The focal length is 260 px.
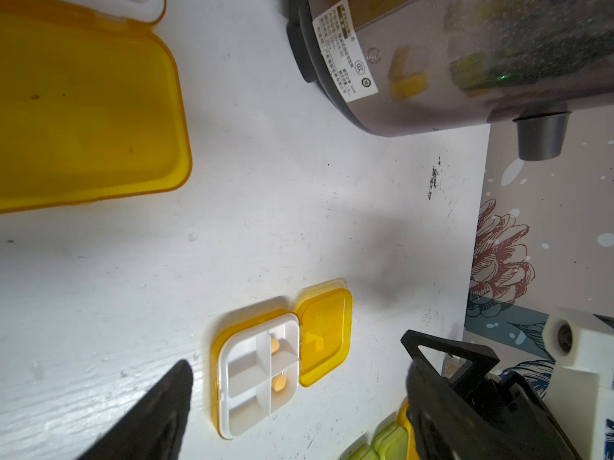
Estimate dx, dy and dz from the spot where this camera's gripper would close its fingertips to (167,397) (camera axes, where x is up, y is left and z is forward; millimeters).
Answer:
(2, 38, -20)

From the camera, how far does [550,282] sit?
545 millimetres

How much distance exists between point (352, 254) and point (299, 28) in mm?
186

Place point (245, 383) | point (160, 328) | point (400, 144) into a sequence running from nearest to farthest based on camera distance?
1. point (160, 328)
2. point (245, 383)
3. point (400, 144)

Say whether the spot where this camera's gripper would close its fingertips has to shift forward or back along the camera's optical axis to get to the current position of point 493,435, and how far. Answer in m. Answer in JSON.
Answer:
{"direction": "back", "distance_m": 0.030}

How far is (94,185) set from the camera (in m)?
0.11

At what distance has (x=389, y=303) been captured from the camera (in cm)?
33.8

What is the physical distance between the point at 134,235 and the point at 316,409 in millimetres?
223

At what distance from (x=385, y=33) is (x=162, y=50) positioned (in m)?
0.11

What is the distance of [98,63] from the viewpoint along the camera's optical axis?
110 mm

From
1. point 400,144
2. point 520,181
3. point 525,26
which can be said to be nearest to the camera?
point 525,26

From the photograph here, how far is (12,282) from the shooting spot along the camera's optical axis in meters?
0.10

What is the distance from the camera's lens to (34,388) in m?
0.11

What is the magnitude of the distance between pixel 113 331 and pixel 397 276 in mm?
306

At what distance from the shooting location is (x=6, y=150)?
0.10m

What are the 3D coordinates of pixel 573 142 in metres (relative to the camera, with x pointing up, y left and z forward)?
(0.167, -0.542, 0.545)

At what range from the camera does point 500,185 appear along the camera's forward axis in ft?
2.05

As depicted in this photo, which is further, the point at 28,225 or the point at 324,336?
the point at 324,336

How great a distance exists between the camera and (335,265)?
251mm

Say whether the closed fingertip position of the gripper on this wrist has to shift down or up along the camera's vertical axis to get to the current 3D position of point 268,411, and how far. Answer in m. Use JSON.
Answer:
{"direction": "down", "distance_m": 0.078}

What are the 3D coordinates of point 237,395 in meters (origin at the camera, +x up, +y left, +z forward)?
(-0.106, 0.048, 0.177)

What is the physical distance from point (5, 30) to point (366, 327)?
330 mm

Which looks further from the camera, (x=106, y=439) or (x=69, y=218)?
(x=69, y=218)

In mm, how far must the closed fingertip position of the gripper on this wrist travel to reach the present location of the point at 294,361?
121

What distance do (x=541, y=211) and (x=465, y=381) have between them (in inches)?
19.85

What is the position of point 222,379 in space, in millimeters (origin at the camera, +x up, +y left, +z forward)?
(-91, 55, 167)

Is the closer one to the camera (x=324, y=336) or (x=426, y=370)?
(x=426, y=370)
